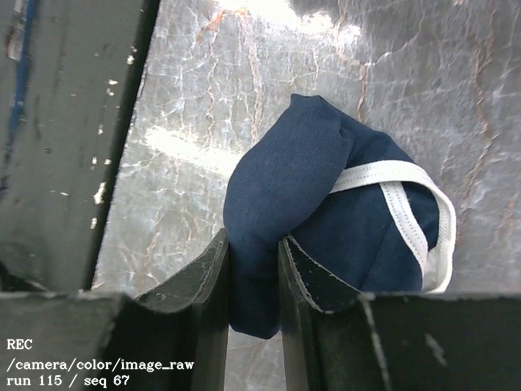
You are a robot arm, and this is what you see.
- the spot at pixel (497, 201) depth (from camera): 135 millimeters.
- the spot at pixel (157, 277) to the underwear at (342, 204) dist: 108 millimeters.
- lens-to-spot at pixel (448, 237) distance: 133 millimeters.
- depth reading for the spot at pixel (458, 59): 129 millimeters.
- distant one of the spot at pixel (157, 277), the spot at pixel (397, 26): The spot at pixel (157, 277).
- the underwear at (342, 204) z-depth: 140 millimeters.
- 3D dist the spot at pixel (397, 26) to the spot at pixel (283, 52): 48 millimeters.
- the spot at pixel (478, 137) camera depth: 132 millimeters.
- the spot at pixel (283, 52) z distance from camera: 142 millimeters.
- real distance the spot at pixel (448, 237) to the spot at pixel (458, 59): 73 millimeters.
